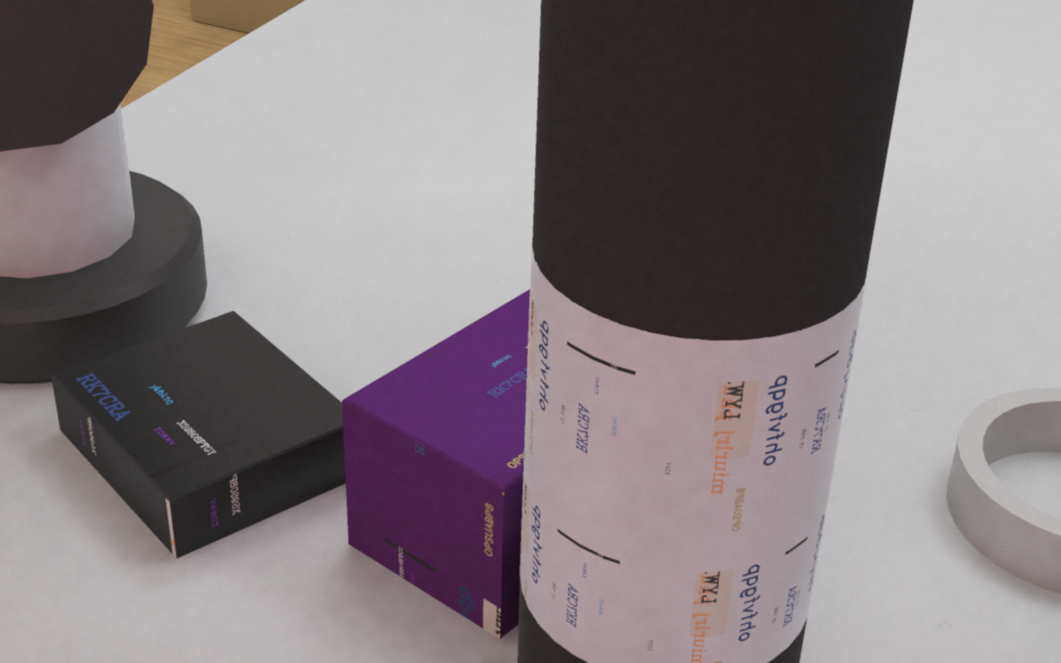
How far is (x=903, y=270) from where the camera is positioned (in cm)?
71.0

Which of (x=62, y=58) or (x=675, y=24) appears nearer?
(x=675, y=24)

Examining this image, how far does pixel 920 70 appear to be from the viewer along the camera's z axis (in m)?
0.907

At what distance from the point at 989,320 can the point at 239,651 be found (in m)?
0.362

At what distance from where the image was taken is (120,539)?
53.8 centimetres

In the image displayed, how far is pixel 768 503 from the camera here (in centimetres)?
40.4

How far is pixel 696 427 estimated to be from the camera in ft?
1.262

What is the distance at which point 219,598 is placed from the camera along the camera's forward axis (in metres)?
0.514

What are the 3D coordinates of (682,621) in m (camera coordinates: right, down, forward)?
(0.041, 0.079, 0.420)

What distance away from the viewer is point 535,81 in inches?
34.54

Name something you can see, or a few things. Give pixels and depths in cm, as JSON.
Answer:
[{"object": "box", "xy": [204, 430], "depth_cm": 54.8}]

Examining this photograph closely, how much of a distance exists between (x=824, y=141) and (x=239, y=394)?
0.287m

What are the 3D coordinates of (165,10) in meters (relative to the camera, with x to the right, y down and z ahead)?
(-0.612, -0.539, 2.591)

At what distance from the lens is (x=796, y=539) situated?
420mm

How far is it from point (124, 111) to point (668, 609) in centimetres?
52.0

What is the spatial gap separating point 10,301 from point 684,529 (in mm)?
319

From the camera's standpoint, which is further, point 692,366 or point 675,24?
point 692,366

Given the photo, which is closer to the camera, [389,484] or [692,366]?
[692,366]
